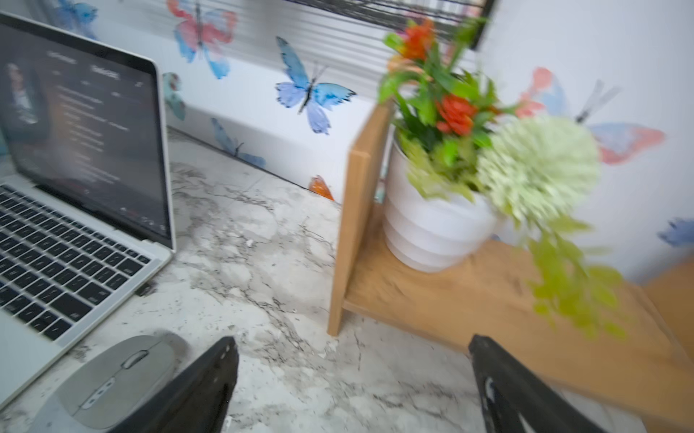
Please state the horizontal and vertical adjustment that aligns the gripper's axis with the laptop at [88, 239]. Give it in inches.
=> Left by 12.9 in; down by 2.9 in.
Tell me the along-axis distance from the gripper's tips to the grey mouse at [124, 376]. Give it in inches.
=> About 2.9 in.
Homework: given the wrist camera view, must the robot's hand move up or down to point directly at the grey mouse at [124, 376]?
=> Down.
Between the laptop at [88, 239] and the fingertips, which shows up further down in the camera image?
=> The fingertips.
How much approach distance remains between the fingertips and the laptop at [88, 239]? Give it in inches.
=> About 7.6 in.
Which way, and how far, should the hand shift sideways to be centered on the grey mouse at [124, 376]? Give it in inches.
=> Left by 8.1 in.
